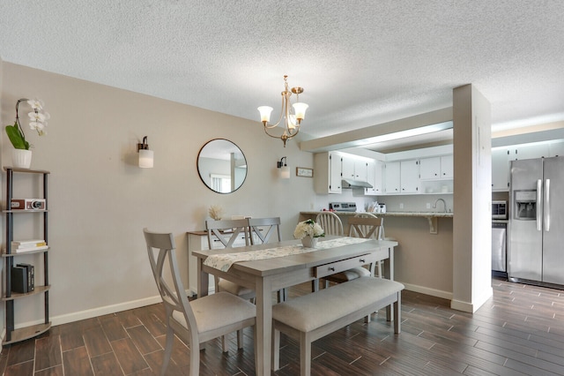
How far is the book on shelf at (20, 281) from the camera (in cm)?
240.4
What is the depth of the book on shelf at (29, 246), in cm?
243.4
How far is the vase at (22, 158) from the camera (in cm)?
237.6
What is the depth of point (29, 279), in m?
2.455
